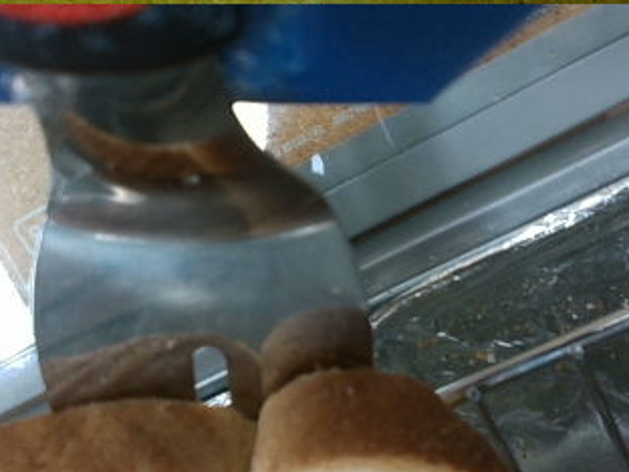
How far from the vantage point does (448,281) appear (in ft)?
0.479

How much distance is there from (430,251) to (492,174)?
0.025 meters

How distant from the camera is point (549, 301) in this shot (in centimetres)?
16.9

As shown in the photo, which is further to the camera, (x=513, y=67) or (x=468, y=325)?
(x=468, y=325)

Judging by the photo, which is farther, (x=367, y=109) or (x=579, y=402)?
(x=579, y=402)

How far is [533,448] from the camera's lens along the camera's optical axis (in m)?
0.191

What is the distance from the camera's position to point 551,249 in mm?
150

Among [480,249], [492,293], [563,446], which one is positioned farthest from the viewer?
[563,446]

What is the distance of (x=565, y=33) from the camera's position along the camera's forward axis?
0.142m

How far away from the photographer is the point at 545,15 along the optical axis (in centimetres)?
14.2

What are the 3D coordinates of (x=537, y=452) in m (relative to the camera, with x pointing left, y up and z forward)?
(-0.069, -0.067, 0.192)

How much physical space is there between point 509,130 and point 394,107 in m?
0.028

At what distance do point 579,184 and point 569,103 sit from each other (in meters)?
0.020

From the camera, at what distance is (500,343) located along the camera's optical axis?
17.5 centimetres

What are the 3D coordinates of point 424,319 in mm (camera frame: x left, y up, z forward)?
(-30, -23, 170)

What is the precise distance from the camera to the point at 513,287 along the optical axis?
16.6 centimetres

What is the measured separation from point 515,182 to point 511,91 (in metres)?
0.022
